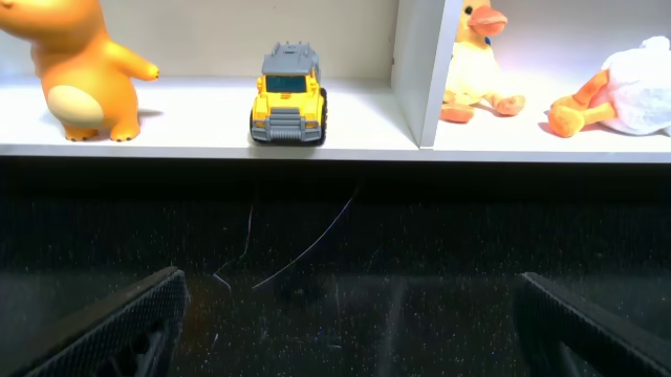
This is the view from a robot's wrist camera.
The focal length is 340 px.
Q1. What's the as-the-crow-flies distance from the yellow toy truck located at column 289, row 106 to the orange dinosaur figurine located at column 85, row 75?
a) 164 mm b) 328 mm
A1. a)

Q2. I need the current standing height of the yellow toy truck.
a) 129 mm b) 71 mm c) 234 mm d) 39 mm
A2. b)

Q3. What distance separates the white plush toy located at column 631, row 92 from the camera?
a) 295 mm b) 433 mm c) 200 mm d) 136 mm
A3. a)

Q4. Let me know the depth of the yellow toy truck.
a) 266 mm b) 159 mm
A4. a)

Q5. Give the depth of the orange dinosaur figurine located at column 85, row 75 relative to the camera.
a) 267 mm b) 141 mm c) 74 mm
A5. a)

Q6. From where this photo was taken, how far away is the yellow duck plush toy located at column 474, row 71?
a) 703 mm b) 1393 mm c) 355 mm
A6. c)

